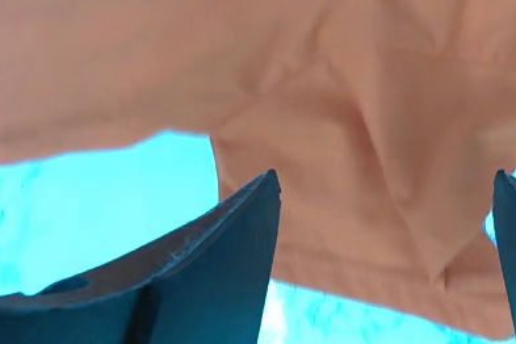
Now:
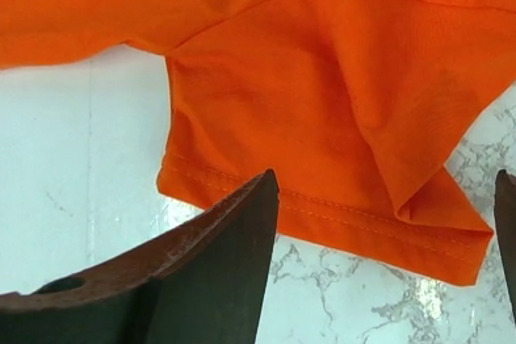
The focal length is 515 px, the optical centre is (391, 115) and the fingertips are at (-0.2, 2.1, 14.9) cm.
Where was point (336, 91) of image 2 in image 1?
[368, 160]
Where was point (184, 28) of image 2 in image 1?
[221, 110]
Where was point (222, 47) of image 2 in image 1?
[259, 124]
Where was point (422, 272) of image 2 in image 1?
[460, 327]
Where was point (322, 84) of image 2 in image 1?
[354, 155]
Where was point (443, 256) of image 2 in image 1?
[480, 314]
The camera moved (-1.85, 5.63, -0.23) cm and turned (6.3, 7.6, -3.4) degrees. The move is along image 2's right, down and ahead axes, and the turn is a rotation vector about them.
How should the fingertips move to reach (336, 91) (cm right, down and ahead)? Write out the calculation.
Same point in image 1: (368, 160)
Lens distortion: small
With the camera's turn undone = (368, 160) rotated by (-6.3, -7.6, 3.4) degrees = (293, 215)
Shift in y = 215 − 91 = 124 px
Pixels from centre = 215 − 115 = 100 px
Depth = (focal length × move down − pixels from centre × move ahead) ÷ shift = (515 × 5.63 − 100 × (-0.23)) ÷ 124 = (2899.45 − (-23)) ÷ 124 = 2922.45 ÷ 124 = 23.6 cm
Right of the camera = (x − centre x) × depth ÷ focal length = (336 − 391) × 23.6 ÷ 515 = -2.5 cm
Down from the camera = (y − centre y) × depth ÷ focal length = (91 − 115) × 23.6 ÷ 515 = -1.1 cm
Offset = (right, down, depth) − fingertips = (-2.5, -1.1, 23.6) − (-0.2, 2.1, 14.9) = (-2.3, -3.2, 8.7) cm
Would closing now pinch that exact spot? no
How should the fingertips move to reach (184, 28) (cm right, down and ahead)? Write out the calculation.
Same point in image 1: (221, 110)
Lens distortion: small
With the camera's turn undone = (221, 110) rotated by (-6.3, -7.6, 3.4) degrees = (139, 155)
Shift in y = 155 − 28 = 127 px
Pixels from centre = 155 − 115 = 40 px
Depth = (focal length × move down − pixels from centre × move ahead) ÷ shift = (515 × 5.63 − 40 × (-0.23)) ÷ 127 = (2899.45 − (-9.2)) ÷ 127 = 2908.65 ÷ 127 = 22.9 cm
Right of the camera = (x − centre x) × depth ÷ focal length = (184 − 391) × 22.9 ÷ 515 = -9.2 cm
Down from the camera = (y − centre y) × depth ÷ focal length = (28 − 115) × 22.9 ÷ 515 = -3.9 cm
Offset = (right, down, depth) − fingertips = (-9.2, -3.9, 22.9) − (-0.2, 2.1, 14.9) = (-9.0, -6.0, 8.0) cm
Would closing now pinch that exact spot? no
